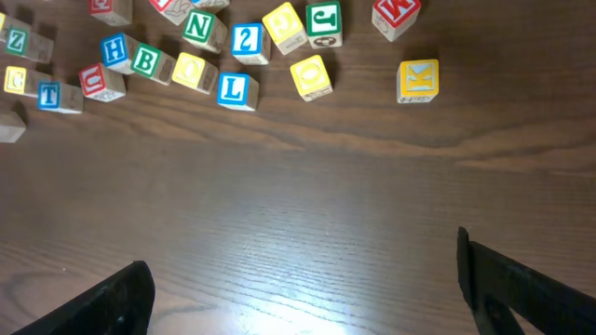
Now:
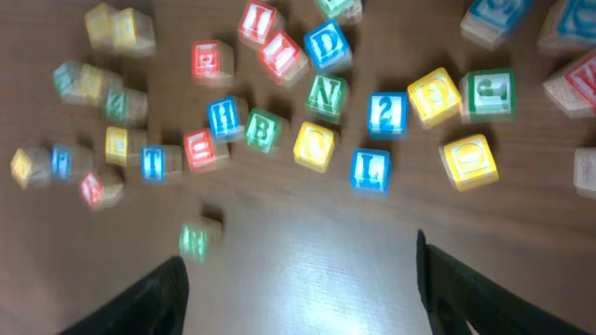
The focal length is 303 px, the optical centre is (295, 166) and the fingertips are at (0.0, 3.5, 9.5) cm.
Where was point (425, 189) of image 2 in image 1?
[286, 112]
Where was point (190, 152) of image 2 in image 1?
[84, 85]
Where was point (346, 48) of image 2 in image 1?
out of view
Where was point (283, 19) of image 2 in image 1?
out of view
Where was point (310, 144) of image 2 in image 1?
[186, 72]
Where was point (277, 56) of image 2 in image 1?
out of view
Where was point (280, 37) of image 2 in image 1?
out of view
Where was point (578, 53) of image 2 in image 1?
out of view
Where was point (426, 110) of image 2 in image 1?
[277, 36]
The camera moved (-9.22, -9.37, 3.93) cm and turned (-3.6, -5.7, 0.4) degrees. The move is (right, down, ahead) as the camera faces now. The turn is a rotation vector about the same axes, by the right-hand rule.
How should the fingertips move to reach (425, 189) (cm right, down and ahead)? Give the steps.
In image 1: (286, 112)
Lens distortion: small
Without the rotation = (286, 112) rotated by (3.6, 5.7, -0.4) degrees = (316, 92)
Disparity in x = 316 - 425 = -109 px
Pixels from centre = 316 - 295 = 21 px
Depth = (focal length · move right - pixels from centre · move ahead) / disparity = (303 · (-9.22) - 21 · 3.93) / (-109) = (-2793.66 - 82.53) / (-109) = -2876.19 / (-109) = 26.4 cm
Right of the camera = (x - centre x) · depth / focal length = (425 - 295) · 26.4 / 303 = 11.3 cm
Down from the camera = (y - centre y) · depth / focal length = (189 - 166) · 26.4 / 303 = 2.0 cm
From the fingertips = (right, down, depth) - fingertips = (11.3, 2.0, 26.4) - (0.0, 3.5, 9.5) = (11.3, -1.5, 16.9) cm
Is that point where the fingertips would close? no
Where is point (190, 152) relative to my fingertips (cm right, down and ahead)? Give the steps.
In image 1: (84, 85)
Lens distortion: small
Without the rotation = (84, 85) rotated by (3.6, 5.7, -0.4) degrees = (122, 71)
Disparity in y = 71 - 152 = -81 px
Pixels from centre = 71 - 166 = -95 px
Depth = (focal length · move down - pixels from centre · move ahead) / disparity = (303 · (-9.37) - (-95) · 3.93) / (-81) = (-2839.11 - (-373.35)) / (-81) = -2465.76 / (-81) = 30.4 cm
Right of the camera = (x - centre x) · depth / focal length = (190 - 295) · 30.4 / 303 = -10.5 cm
Down from the camera = (y - centre y) · depth / focal length = (152 - 166) · 30.4 / 303 = -1.4 cm
From the fingertips = (right, down, depth) - fingertips = (-10.5, -1.4, 30.4) - (0.0, 3.5, 9.5) = (-10.5, -4.9, 20.9) cm
Is that point where the fingertips would close? no
